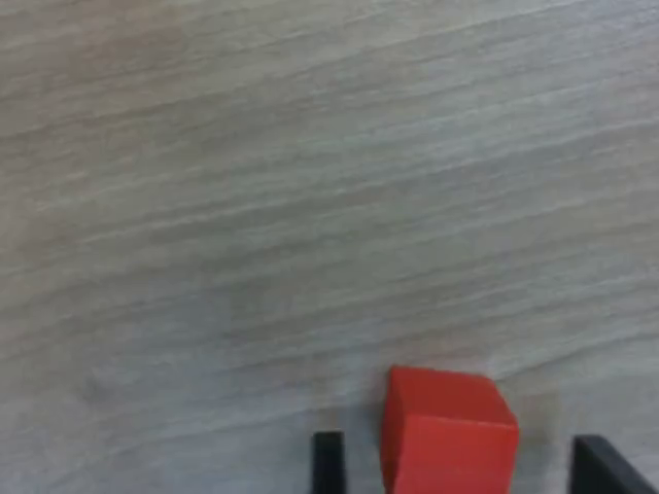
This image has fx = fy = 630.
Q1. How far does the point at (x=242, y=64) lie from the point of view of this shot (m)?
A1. 0.140

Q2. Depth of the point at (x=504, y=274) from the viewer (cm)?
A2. 15.6

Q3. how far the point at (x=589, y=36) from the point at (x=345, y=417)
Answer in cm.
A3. 10.8

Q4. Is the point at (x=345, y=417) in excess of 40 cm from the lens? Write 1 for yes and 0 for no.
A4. 0

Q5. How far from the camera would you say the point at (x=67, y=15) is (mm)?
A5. 136

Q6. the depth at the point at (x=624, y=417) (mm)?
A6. 168

